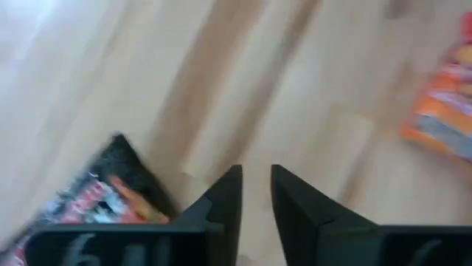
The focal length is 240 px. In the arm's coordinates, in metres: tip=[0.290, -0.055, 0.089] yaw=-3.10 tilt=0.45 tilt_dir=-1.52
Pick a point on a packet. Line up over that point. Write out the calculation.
Packet: at (438, 125)
Where the gripper would land: (250, 168)
Offset right in the picture ~ 0.141 m
Offset up in the picture ~ 0.032 m
Picture right, in the arm's axes = (cos(yaw), sin(yaw)) = (cos(-3.10), sin(-3.10)) = (-0.999, -0.042)
Picture up, in the arm's axes = (-sin(yaw), cos(yaw)) = (0.042, -0.999)
Move = offset right * picture right + offset up * picture up = 0.141 * (-0.999, -0.042) + 0.032 * (0.042, -0.999) = (-0.140, -0.038) m
New position = tip + move = (0.290, -0.055) + (-0.140, -0.038) = (0.150, -0.093) m
Length of the move = sqrt((-0.140)**2 + (-0.038)**2) = 0.145 m
Already lined up (within 0.02 m)? 0.145 >= 0.02, so no
